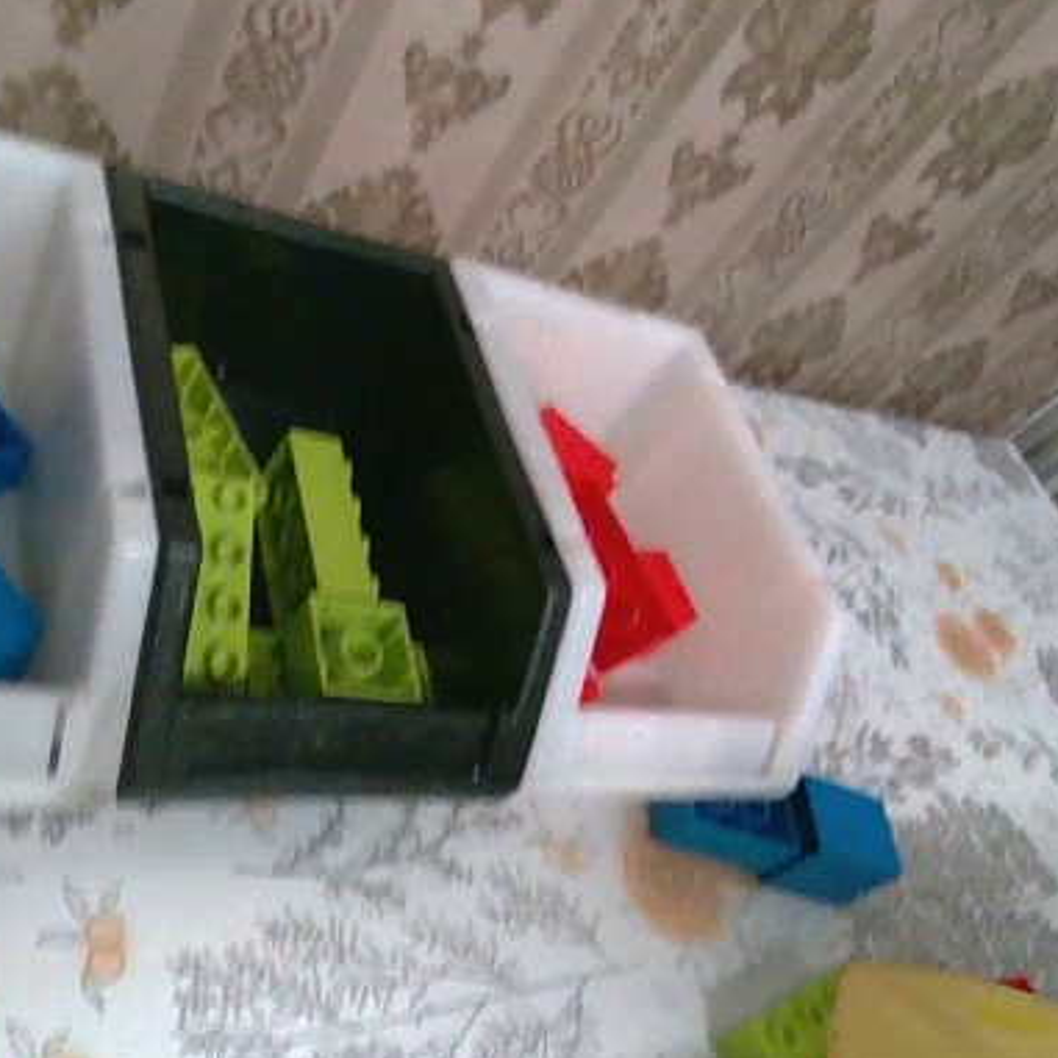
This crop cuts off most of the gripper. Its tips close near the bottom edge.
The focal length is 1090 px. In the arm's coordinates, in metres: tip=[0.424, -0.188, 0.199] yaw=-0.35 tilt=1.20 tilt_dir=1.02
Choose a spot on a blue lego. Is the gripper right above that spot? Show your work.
Blue lego: pixel (778, 831)
Spot straight below the gripper: below the image
Gap right in the image ≈ 0.234 m
Gap up in the image ≈ 0.155 m
Image right, in the arm's axes = (cos(yaw), sin(yaw)) = (cos(-0.35), sin(-0.35)) = (0.939, -0.343)
Image up, in the arm's axes = (-sin(yaw), cos(yaw)) = (0.343, 0.939)
Move = gap right × image right + gap up × image up = 0.234 × (0.939, -0.343) + 0.155 × (0.343, 0.939) = (0.273, 0.065) m
New position = tip + move = (0.424, -0.188) + (0.273, 0.065) = (0.697, -0.123) m
Distance to move = √(0.273² + 0.065²) = 0.281 m
Lined up (within 0.02 m)? 0.281 ≥ 0.02, so no
